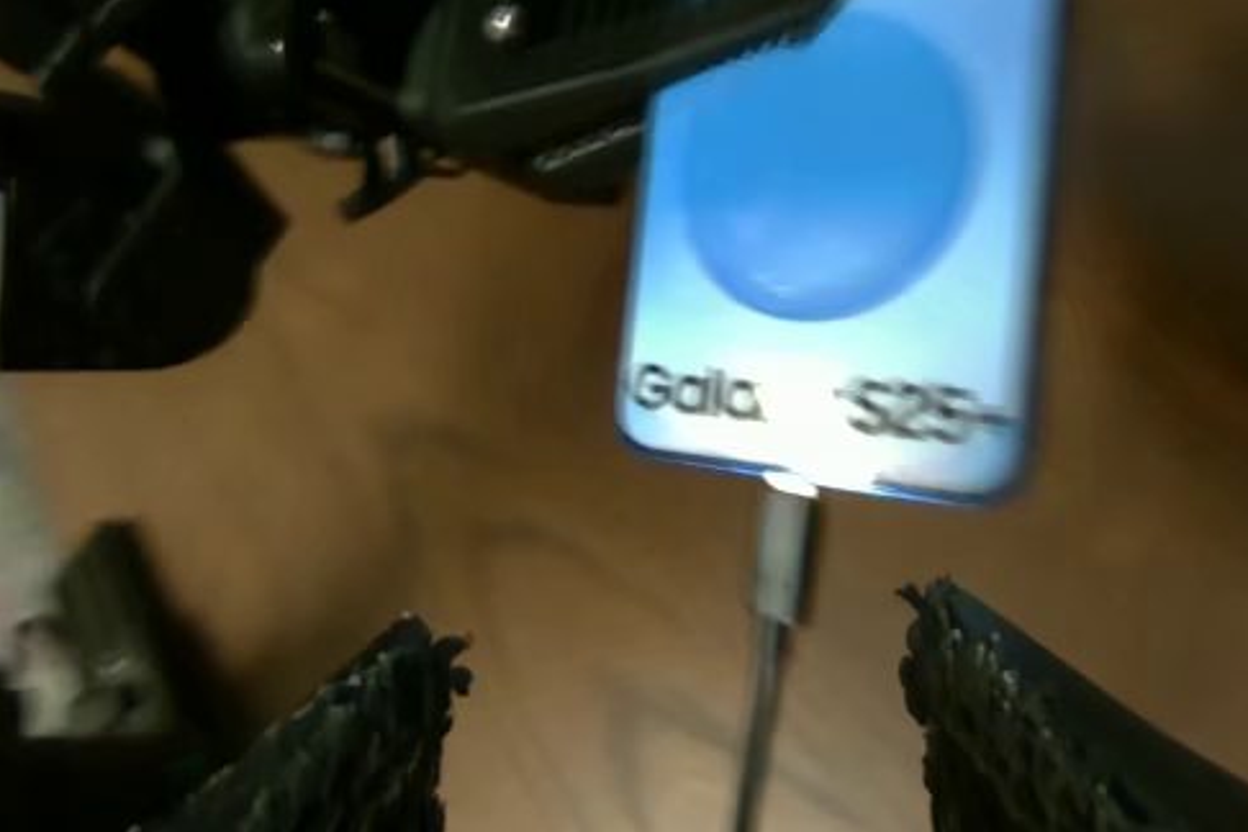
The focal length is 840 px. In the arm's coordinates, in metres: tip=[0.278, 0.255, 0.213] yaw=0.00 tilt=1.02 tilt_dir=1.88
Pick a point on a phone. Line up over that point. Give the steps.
Phone: at (846, 193)
Spot straight below the gripper: (960, 784)
Offset right in the picture ≈ 0.026 m, ignoring height (the point only appears left of the landing spot because of the viewpoint)
Offset up in the picture ≈ 0.075 m
Picture right, in the arm's axes = (cos(yaw), sin(yaw)) = (cos(0.00), sin(0.00)) = (1.000, 0.000)
Picture up, in the arm's axes = (-sin(yaw), cos(yaw)) = (0.000, 1.000)
Move = offset right × picture right + offset up × picture up = 0.026 × (1.000, 0.000) + 0.075 × (0.000, 1.000) = (0.026, 0.075) m
Target = tip + move = (0.278, 0.255) + (0.026, 0.075) = (0.304, 0.330) m
Distance to move = √(0.026² + 0.075²) = 0.079 m
Already lined up (within 0.02 m)? 0.079 ≥ 0.02, so no
